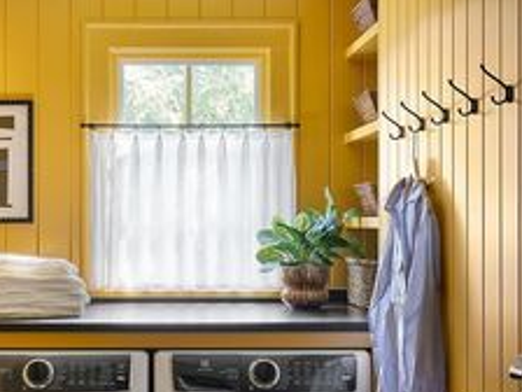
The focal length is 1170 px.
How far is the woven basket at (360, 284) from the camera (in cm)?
412.5
